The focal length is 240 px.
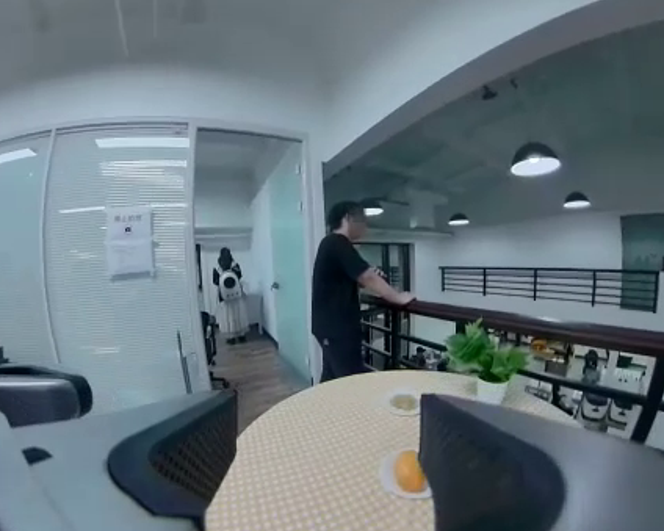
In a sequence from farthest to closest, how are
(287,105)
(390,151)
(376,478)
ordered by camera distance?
(390,151) → (287,105) → (376,478)

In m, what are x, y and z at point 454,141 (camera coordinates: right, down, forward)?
(2.265, -2.297, 3.848)

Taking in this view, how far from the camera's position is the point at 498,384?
1.928 feet

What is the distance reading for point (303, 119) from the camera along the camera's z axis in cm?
196.6

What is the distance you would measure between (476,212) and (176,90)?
708.1 cm

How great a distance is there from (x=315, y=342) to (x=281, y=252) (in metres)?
1.044

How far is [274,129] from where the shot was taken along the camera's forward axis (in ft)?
6.020

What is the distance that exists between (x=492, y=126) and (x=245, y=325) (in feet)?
17.152

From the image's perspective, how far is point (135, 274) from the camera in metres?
1.326

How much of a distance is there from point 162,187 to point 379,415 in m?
1.892

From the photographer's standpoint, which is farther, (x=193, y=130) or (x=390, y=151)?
(x=390, y=151)

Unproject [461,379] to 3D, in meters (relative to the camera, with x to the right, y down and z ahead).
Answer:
(0.522, 0.449, 0.815)

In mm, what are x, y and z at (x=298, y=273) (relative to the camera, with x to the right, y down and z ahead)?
(-306, 70, 2122)

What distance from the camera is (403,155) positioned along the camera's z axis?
15.045 ft

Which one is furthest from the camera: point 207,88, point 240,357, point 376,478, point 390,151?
point 390,151

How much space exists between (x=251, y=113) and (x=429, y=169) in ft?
15.058

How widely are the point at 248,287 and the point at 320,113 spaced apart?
3417 millimetres

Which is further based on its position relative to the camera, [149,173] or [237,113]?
[237,113]

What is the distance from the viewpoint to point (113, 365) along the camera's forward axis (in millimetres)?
1193

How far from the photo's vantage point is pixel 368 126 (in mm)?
1522

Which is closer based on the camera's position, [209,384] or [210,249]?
[209,384]

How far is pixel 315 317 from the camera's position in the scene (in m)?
1.410

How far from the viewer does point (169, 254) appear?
4.765ft
